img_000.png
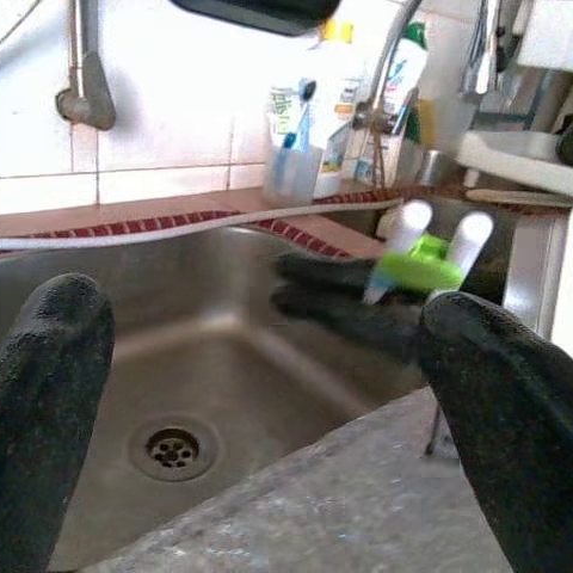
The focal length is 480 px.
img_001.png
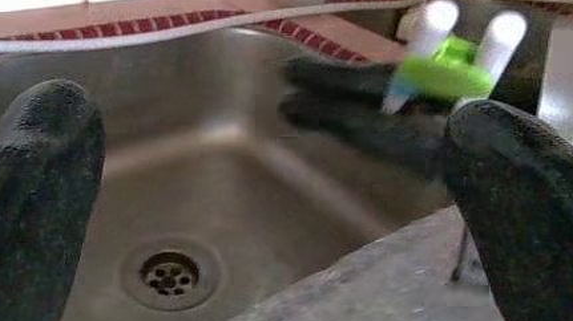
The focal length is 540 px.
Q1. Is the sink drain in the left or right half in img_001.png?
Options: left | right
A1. left

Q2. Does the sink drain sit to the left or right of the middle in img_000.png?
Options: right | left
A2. left

